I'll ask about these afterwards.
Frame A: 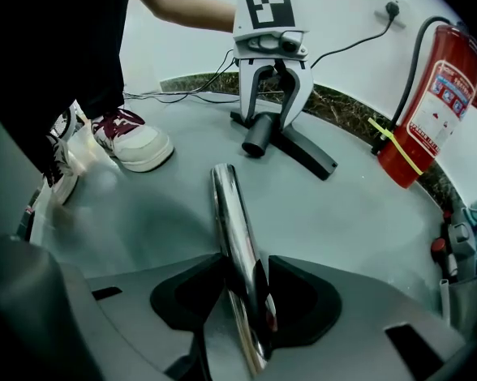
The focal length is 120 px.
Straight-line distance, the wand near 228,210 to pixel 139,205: 0.16 metres.
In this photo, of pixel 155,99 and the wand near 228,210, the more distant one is pixel 155,99.
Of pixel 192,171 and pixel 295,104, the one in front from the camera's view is pixel 295,104.
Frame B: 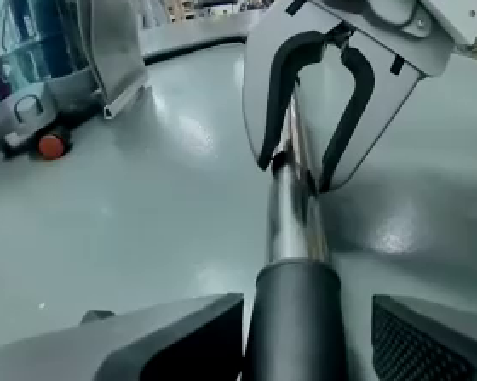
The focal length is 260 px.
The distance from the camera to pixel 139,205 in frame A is 0.16 metres.
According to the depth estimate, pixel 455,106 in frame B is 0.33 metres from the camera.
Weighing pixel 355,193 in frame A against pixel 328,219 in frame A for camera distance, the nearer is pixel 328,219 in frame A.
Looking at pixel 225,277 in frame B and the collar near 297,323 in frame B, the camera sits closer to the collar near 297,323 in frame B.
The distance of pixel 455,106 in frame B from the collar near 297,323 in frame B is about 0.47 metres.
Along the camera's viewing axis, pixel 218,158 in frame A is 0.21 metres out.
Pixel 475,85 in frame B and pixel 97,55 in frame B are 0.73 metres apart.
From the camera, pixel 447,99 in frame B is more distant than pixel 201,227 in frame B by 0.11 metres.
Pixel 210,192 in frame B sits 0.27 metres from the camera.
